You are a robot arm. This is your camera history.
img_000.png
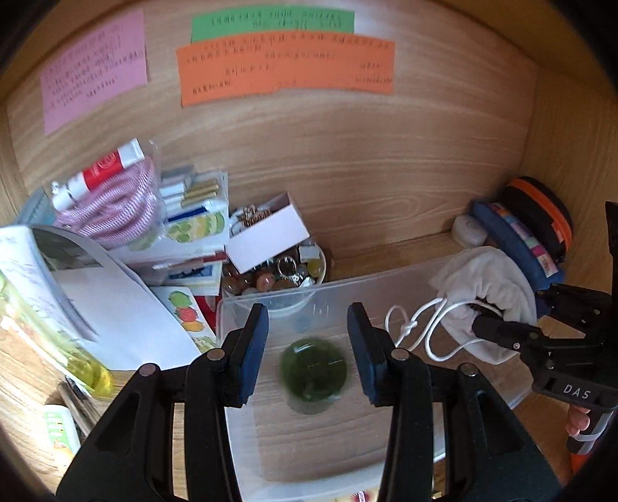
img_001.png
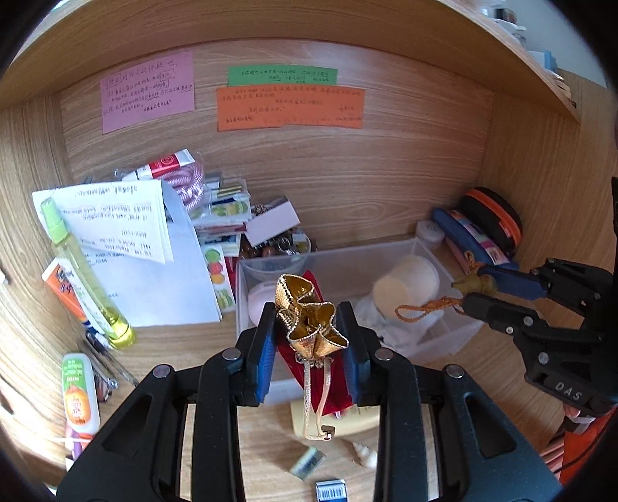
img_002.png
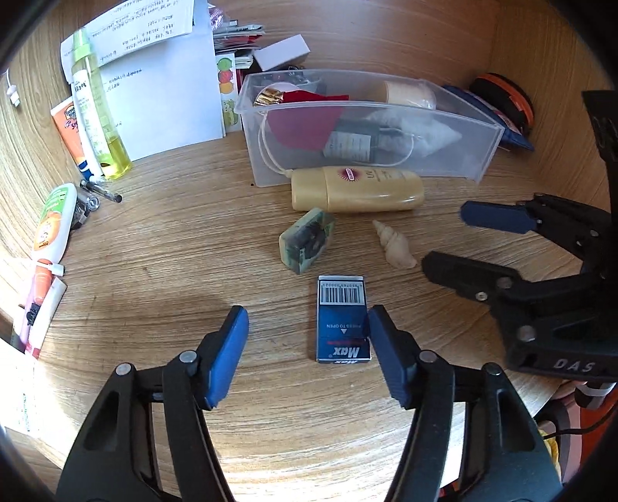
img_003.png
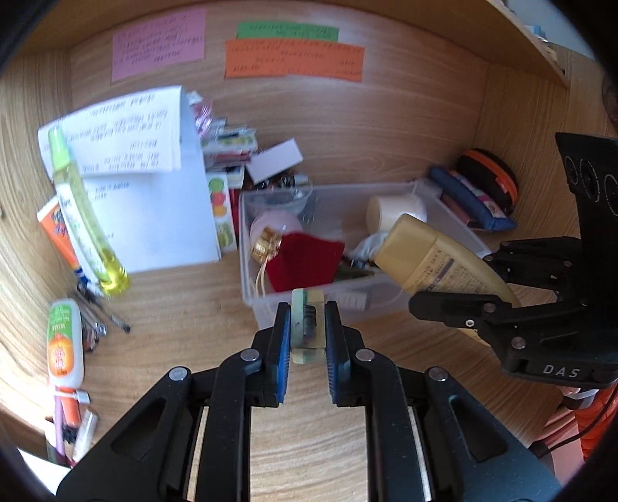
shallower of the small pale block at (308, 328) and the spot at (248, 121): small pale block at (308, 328)
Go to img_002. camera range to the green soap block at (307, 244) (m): 0.134
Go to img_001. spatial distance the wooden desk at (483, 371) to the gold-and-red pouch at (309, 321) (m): 0.298
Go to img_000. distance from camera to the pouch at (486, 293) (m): 0.123
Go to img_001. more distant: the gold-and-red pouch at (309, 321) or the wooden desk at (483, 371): wooden desk
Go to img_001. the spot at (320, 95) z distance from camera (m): 0.277
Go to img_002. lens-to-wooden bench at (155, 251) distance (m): 0.152
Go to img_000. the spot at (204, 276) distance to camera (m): 0.168
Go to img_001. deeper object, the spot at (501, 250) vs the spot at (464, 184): spot at (464, 184)
